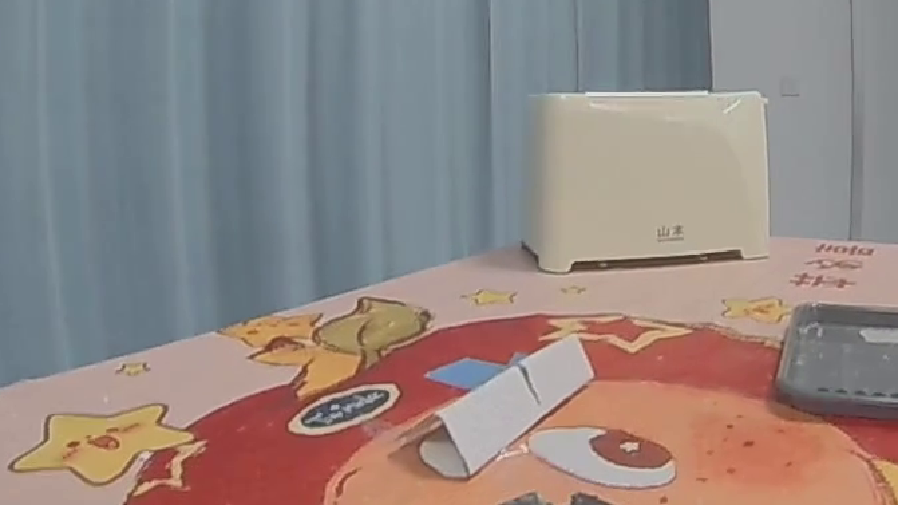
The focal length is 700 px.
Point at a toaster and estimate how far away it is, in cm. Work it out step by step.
Position in the image: (645, 176)
Opposite edges: (529, 183), (769, 181)
Apparent size = sqrt((769 - 529)^2 + (183 - 181)^2) = 240 px
True size ≈ 22.8 cm
Depth = focal length * true size / apparent size = 700 * 22.8 / 240 = 66.5 cm
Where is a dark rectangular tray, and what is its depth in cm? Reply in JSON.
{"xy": [883, 365], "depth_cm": 35.3}
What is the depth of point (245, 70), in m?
1.031
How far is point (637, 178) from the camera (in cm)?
62.0
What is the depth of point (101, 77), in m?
0.825
